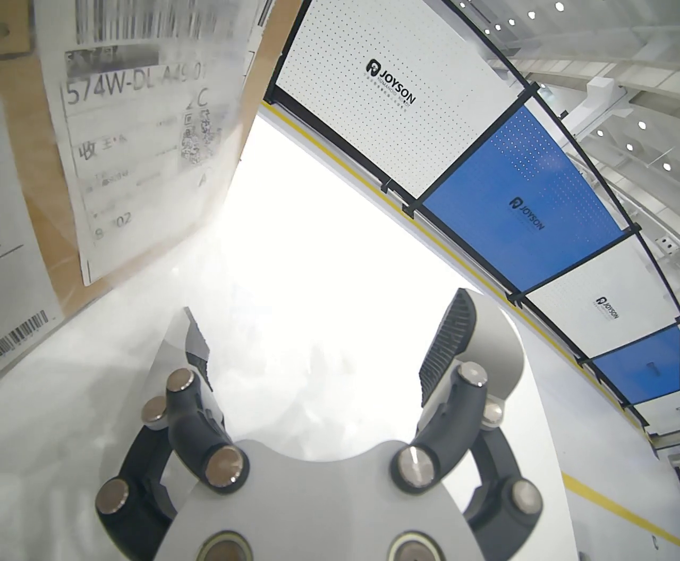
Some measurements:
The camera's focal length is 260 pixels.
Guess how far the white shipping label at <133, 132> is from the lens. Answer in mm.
71 millimetres.
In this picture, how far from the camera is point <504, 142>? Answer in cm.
176.0 centimetres.
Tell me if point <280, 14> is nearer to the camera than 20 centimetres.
Yes.
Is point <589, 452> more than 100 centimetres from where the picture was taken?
Yes.
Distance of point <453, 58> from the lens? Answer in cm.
151.0 centimetres.
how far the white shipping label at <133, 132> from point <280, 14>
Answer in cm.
7.2 centimetres.
